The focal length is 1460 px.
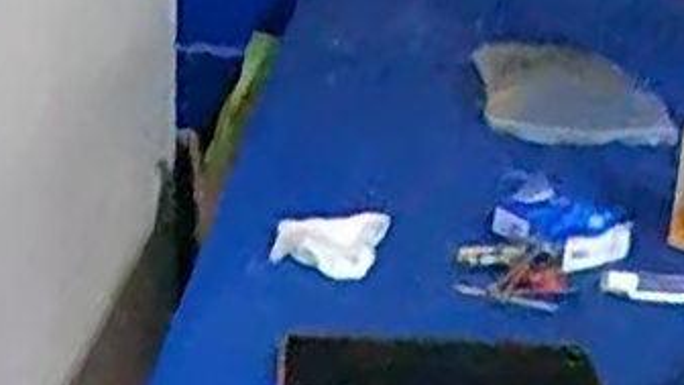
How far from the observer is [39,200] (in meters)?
1.436

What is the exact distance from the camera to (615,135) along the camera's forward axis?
112.4cm

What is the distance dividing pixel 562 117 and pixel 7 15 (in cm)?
52.9

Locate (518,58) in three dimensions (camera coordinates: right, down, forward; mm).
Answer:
(148, -113, 1232)

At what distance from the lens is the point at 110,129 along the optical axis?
144.4cm

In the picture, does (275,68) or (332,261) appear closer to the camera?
(332,261)

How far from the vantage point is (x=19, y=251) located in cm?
143.1

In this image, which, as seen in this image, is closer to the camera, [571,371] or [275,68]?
[571,371]

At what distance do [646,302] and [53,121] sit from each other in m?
0.737

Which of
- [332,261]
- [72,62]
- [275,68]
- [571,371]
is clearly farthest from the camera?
[275,68]

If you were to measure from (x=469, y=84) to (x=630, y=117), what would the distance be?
218 mm

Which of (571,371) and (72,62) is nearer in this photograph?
(571,371)

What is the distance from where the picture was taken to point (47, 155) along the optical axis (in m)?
1.435

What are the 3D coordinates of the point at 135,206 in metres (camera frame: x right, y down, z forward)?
(-0.207, 0.014, 1.462)

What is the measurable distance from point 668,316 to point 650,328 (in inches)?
0.55

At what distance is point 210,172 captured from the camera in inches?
61.76

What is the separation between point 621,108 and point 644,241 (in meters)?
0.204

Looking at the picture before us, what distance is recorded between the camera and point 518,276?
85.9 centimetres

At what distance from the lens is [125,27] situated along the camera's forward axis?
1424 millimetres

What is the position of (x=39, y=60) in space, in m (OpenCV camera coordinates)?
(-0.288, -0.126, 1.395)

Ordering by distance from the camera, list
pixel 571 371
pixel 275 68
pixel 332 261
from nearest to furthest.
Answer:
pixel 571 371, pixel 332 261, pixel 275 68

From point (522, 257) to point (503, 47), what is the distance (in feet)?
1.391

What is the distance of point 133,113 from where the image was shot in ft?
4.809
